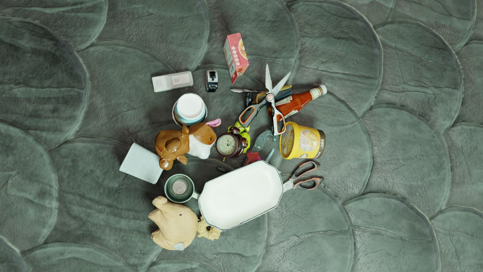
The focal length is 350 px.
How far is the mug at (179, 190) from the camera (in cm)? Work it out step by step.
Endpoints: (165, 193), (199, 193)
Real size ≈ 10.2 cm
Apparent size = 199 − 165 = 34 px
Distance from the camera = focal length × real size ÷ apparent size = 350 × 10.2 ÷ 34 = 105.0 cm
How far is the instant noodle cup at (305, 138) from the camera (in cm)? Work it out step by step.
Endpoints: (279, 140), (325, 140)
Real size ≈ 14.6 cm
Apparent size = 325 − 279 = 46 px
Distance from the camera = focal length × real size ÷ apparent size = 350 × 14.6 ÷ 46 = 111.1 cm
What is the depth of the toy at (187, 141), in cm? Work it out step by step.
Endpoints: (154, 141), (221, 123)
Real size ≈ 20.1 cm
Apparent size = √((221 − 154)² + (141 − 123)²) = 69 px
Distance from the camera = focal length × real size ÷ apparent size = 350 × 20.1 ÷ 69 = 102.0 cm
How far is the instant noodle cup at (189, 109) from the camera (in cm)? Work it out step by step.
Endpoints: (172, 109), (207, 109)
Real size ≈ 10.5 cm
Apparent size = 207 − 172 = 35 px
Distance from the camera = focal length × real size ÷ apparent size = 350 × 10.5 ÷ 35 = 105.0 cm
